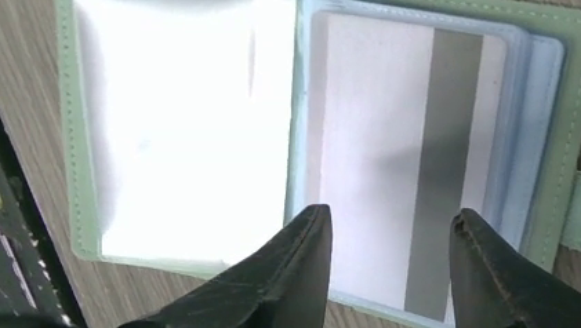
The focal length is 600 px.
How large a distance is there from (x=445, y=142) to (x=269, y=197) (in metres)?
0.060

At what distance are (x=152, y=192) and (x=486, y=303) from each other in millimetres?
131

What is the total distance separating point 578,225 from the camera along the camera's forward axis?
5.94 inches

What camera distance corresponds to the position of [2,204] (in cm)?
27.7

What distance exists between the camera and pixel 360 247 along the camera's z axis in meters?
0.178

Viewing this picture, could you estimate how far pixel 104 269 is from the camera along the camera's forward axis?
258 millimetres

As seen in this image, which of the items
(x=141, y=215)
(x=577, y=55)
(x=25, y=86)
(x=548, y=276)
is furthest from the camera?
(x=25, y=86)

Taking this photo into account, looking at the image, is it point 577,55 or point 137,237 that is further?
point 137,237

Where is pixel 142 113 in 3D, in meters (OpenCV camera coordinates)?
(-0.042, -0.015, 0.185)

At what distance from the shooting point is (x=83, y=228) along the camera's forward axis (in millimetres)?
235

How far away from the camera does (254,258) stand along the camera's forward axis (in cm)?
11.0

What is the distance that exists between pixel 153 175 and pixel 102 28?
4.7 cm

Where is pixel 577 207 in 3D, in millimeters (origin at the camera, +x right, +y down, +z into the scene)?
(77, 12, 150)

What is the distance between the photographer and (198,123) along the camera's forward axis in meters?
0.186

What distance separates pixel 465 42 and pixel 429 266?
0.216ft

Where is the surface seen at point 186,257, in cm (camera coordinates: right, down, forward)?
(-3.2, 3.0, 20.3)

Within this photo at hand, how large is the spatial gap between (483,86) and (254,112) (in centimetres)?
7.0

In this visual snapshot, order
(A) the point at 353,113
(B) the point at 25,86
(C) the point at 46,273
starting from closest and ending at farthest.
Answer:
(A) the point at 353,113 < (B) the point at 25,86 < (C) the point at 46,273

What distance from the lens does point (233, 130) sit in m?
0.185

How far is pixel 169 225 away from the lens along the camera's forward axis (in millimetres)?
199

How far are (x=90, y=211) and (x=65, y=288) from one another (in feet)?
0.218

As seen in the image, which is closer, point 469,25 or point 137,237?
point 469,25
